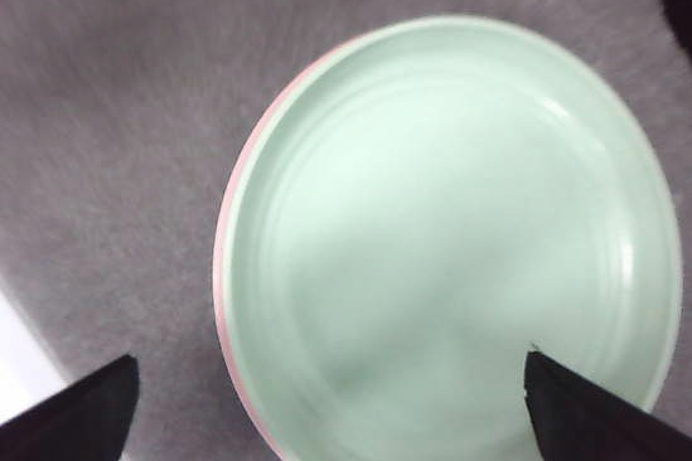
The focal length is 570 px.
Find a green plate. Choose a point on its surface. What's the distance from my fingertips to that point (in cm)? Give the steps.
Where the fingertips would meet: at (337, 372), depth ≈ 12.3 cm
Green plate: at (446, 205), depth ≈ 25.0 cm
Ahead = object depth - fingertip depth = 25.0 - 12.3 = 12.7 cm
Right of the fingertips ≈ 4.9 cm
Down from the fingertips ≈ -4.3 cm
Total distance = √(ahead² + right² + down²) = √(12.7² + 4.9² + (-4.3)²) = 14.3 cm
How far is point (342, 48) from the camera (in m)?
0.21
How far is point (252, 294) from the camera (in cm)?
21.7
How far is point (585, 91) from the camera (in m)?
0.24
